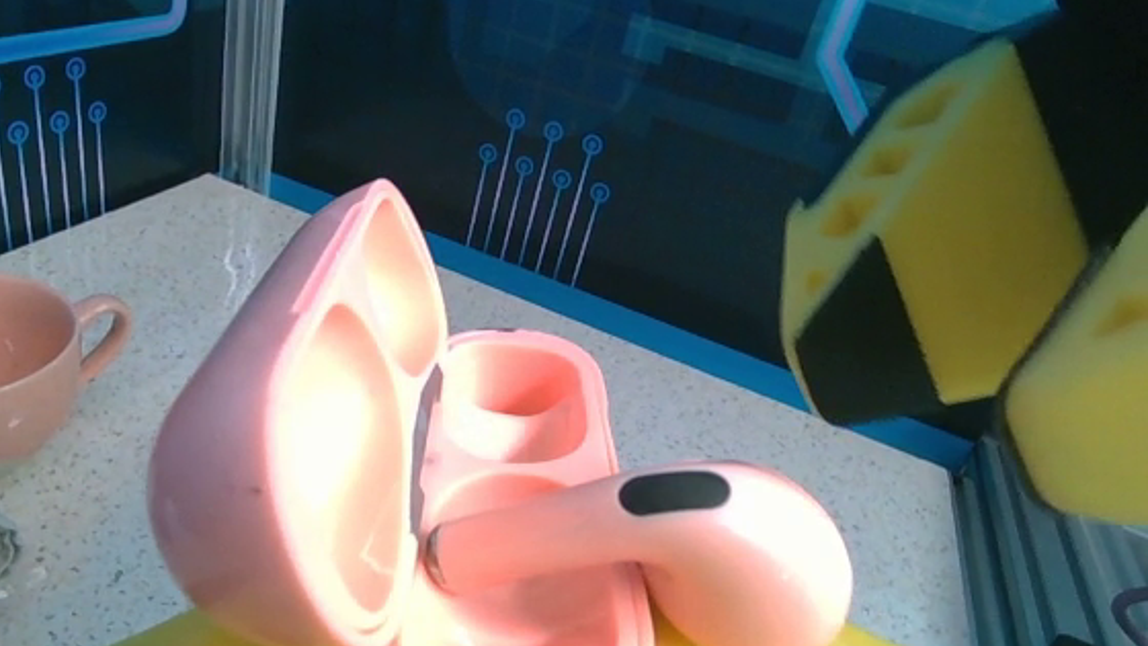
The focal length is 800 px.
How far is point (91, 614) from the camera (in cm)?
36.6
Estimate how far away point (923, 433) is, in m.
0.660
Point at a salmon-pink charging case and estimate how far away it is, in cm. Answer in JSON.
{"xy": [283, 515], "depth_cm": 5.5}
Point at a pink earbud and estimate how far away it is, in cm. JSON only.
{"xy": [741, 552], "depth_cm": 5.8}
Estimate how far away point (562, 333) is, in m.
0.659
